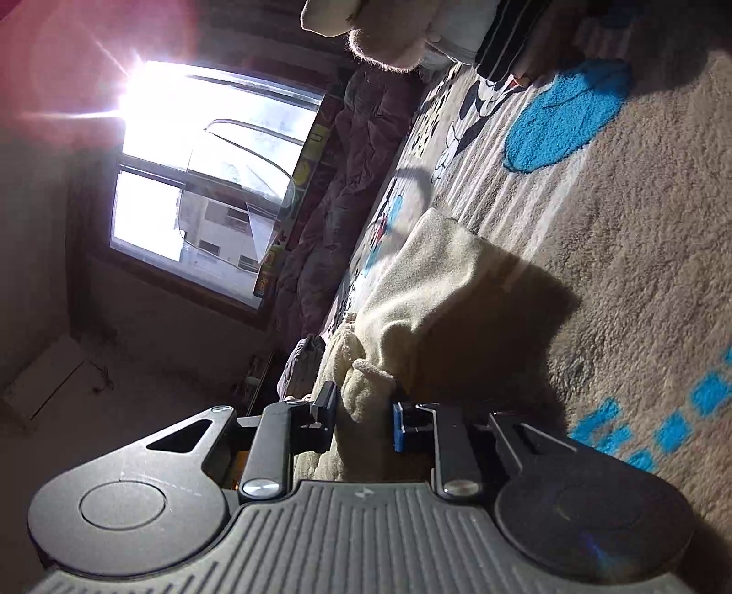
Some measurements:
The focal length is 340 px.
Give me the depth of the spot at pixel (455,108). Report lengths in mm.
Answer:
~408 millimeters
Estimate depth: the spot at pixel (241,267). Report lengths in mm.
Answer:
~1937 millimeters
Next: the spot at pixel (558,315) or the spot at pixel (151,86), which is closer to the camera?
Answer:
the spot at pixel (558,315)
